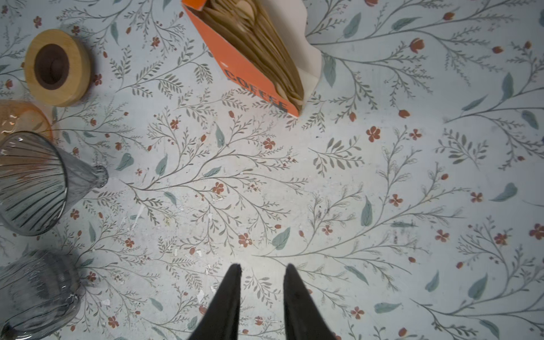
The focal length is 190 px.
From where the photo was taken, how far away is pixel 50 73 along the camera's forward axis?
283 mm

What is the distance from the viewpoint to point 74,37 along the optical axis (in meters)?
0.294

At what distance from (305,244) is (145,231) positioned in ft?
0.766

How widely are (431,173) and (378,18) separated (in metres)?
0.184

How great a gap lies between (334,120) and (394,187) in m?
0.104

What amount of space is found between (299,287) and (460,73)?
29.1 centimetres

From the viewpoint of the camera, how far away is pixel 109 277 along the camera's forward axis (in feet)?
0.977

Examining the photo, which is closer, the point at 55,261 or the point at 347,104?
the point at 347,104

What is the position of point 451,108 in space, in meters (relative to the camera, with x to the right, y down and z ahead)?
(0.217, -0.061, 0.219)

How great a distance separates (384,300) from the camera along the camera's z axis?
236 millimetres

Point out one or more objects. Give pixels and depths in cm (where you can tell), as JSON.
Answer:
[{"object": "loose wooden ring", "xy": [55, 67]}, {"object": "coffee filters", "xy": [265, 44], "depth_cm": 16.4}]

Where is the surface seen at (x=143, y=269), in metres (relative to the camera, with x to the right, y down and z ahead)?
(-0.179, 0.146, 0.288)

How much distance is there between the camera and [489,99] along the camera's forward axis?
0.698 ft

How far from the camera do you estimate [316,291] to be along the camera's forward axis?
0.248 metres

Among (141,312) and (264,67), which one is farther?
(141,312)

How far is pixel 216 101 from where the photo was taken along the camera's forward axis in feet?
0.862

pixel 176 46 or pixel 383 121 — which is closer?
pixel 383 121

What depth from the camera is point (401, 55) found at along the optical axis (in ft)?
0.740
